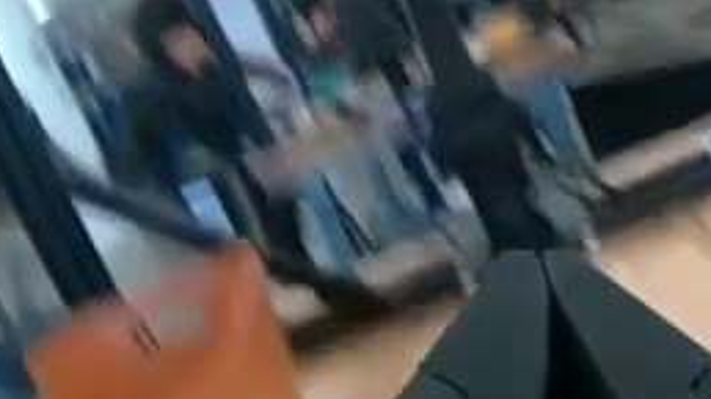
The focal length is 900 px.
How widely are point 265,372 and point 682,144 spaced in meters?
0.514

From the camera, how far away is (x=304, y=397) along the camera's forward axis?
0.715m

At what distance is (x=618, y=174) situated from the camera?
835 mm

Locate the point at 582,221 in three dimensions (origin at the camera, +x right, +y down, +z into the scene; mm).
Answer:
(191, 18, 732)

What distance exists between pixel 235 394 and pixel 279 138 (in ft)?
5.798

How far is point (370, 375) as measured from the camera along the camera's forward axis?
0.698 m

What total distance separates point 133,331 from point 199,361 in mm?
55

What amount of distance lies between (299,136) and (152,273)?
141.6 centimetres

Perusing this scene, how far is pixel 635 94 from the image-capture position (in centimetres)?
263.3

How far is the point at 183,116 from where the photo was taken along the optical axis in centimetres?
241.6

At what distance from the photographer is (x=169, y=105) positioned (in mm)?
2402

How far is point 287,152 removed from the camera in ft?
6.883

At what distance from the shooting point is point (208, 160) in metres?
2.259

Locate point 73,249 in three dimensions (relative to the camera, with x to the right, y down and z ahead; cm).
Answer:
(-23.2, 3.9, 78.1)

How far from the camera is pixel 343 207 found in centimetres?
216.1

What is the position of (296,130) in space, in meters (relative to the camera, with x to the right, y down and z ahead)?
(-0.141, -0.176, 2.253)
